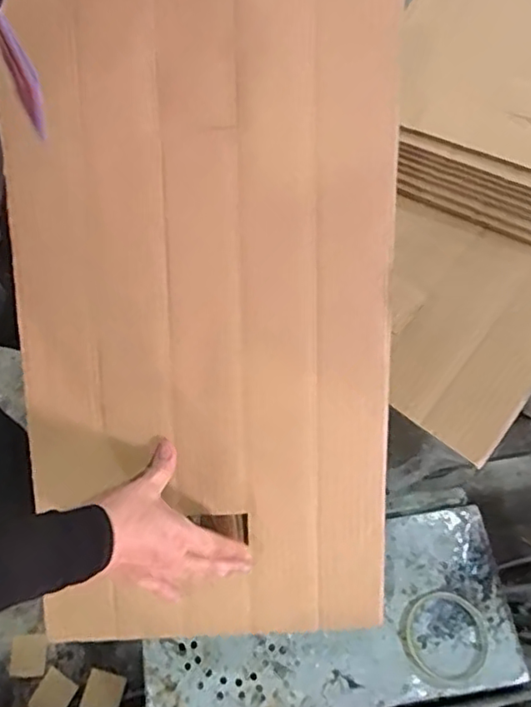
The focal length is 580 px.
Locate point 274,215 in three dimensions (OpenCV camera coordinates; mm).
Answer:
(9, -130, 535)

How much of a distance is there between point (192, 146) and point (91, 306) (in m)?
0.18

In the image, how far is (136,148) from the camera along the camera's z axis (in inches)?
20.55

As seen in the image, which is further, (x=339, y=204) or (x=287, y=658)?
(x=287, y=658)

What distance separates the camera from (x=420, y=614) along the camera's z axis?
67.3 centimetres

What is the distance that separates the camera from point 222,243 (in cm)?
54.4

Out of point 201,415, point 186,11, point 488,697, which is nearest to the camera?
point 186,11

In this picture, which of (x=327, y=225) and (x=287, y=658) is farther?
(x=287, y=658)

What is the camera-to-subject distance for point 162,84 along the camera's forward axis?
505 millimetres

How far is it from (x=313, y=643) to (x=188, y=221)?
47.6 centimetres

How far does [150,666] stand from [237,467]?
24.6 cm

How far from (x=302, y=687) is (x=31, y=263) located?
1.699 ft

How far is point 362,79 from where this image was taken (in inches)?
19.47

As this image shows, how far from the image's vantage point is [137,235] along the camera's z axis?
1.776 feet

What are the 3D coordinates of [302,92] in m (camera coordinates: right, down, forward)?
(0.033, -0.235, 0.503)

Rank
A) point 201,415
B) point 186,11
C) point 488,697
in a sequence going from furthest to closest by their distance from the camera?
1. point 488,697
2. point 201,415
3. point 186,11

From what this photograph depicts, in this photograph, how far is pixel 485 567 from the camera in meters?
0.69

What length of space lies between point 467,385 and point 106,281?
15.00 inches

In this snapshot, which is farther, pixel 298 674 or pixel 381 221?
pixel 298 674

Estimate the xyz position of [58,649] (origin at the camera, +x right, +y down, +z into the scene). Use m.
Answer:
(-0.395, 0.559, 1.139)

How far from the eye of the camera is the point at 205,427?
57.3 cm

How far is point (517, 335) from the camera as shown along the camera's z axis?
2.005ft

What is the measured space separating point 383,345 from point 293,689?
0.38m
